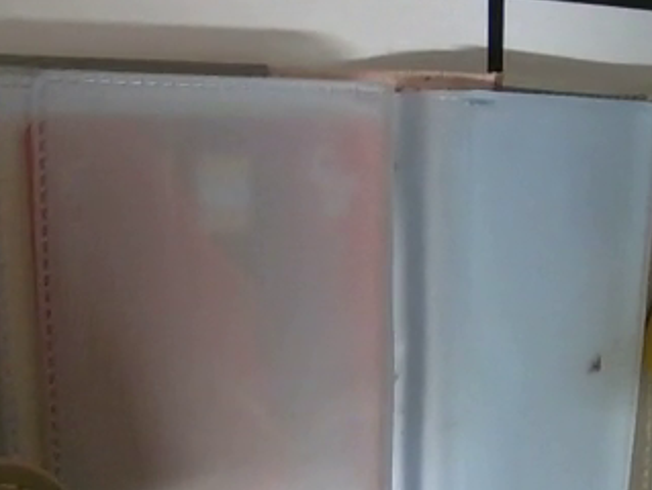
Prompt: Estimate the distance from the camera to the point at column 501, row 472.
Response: 15.4cm

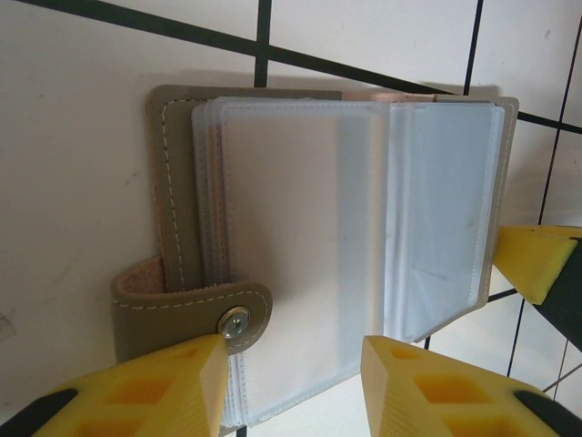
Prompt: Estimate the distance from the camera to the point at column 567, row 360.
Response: 30.3cm

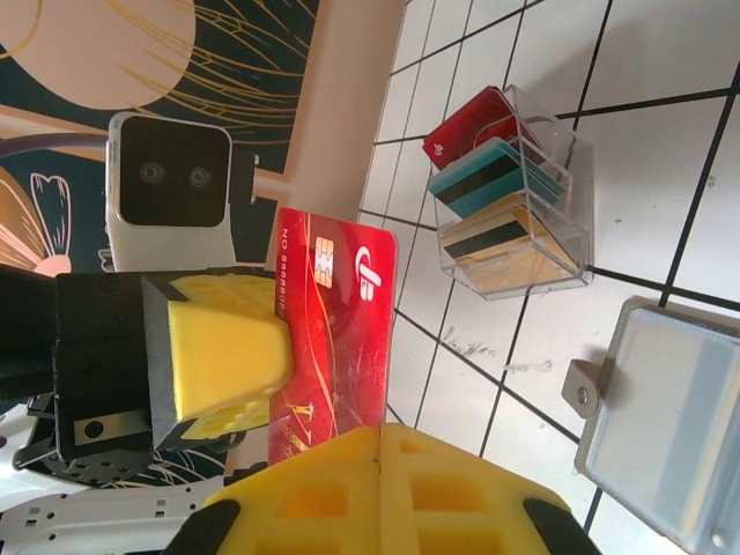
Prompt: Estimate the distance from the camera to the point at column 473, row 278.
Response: 34.8cm

